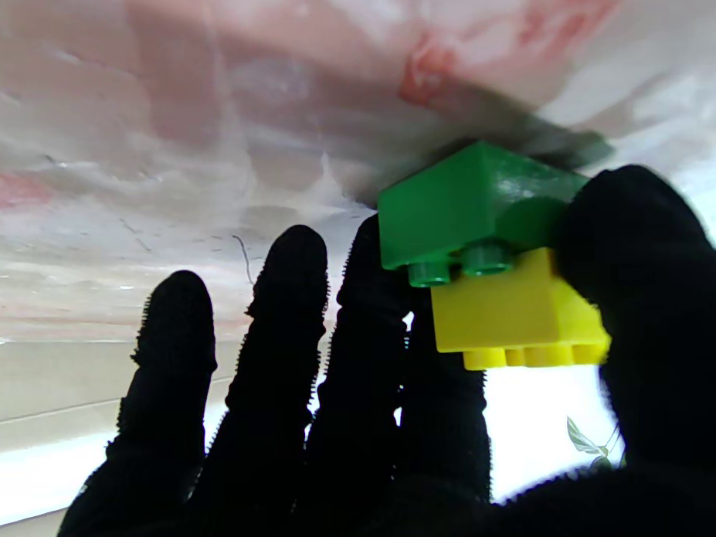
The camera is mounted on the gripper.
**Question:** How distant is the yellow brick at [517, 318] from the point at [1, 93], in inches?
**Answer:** 3.8 inches.

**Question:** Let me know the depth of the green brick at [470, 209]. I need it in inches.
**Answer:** 3.1 inches.

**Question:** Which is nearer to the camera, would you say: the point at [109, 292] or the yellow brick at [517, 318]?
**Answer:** The yellow brick at [517, 318].

